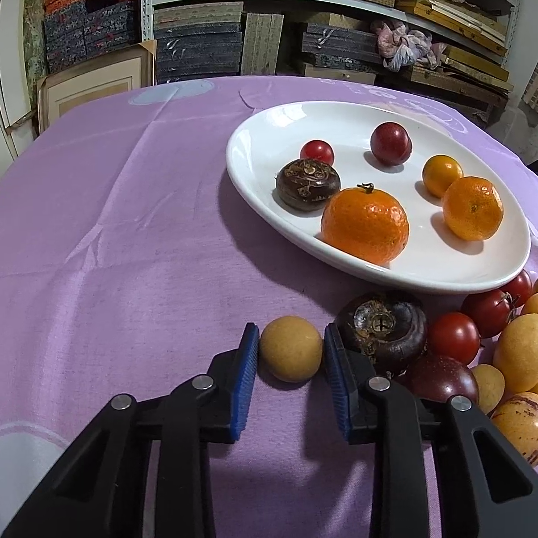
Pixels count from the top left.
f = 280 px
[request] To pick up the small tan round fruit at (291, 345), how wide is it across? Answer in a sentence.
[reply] Width-wise, the small tan round fruit at (291, 345) comes in at 2.6 cm.
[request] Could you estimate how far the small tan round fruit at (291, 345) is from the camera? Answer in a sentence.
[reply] The scene depth at the small tan round fruit at (291, 345) is 10.4 cm.
